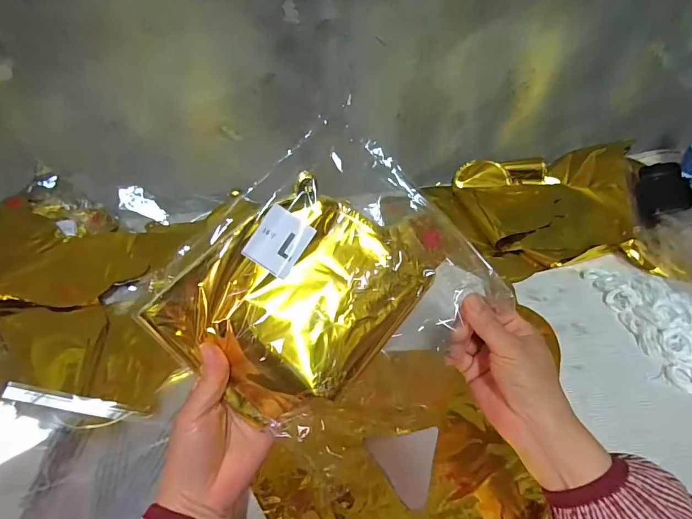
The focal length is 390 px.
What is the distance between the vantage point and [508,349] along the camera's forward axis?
0.988ft

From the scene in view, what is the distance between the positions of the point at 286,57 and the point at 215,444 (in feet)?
1.50

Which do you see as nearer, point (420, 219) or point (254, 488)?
point (420, 219)

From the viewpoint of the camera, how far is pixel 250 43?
50.0 centimetres

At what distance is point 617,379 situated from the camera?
1.382 ft

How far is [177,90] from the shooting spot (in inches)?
20.98

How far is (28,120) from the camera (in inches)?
20.44

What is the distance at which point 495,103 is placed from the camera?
59.3 centimetres

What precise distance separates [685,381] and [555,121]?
1.347 ft

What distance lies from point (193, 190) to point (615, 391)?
0.62 meters

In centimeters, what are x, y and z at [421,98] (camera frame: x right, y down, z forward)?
(11.0, -23.7, 57.6)

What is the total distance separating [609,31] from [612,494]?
56.7cm

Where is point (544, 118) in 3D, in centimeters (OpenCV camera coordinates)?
(31.3, -22.3, 62.0)

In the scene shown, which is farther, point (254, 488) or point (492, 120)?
point (492, 120)

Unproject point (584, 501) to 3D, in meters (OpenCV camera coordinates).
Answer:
(0.162, 0.164, 0.267)

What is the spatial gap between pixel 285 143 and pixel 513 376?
1.460 feet

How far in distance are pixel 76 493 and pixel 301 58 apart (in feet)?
1.74

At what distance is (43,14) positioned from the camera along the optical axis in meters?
0.44

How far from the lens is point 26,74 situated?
48.1 cm

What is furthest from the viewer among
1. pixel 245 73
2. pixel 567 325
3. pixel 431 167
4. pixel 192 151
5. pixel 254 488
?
pixel 431 167

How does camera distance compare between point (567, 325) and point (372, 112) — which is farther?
point (372, 112)

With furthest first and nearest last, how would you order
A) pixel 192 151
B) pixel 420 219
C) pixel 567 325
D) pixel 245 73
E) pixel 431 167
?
1. pixel 431 167
2. pixel 192 151
3. pixel 245 73
4. pixel 567 325
5. pixel 420 219

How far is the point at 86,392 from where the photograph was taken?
0.41 metres
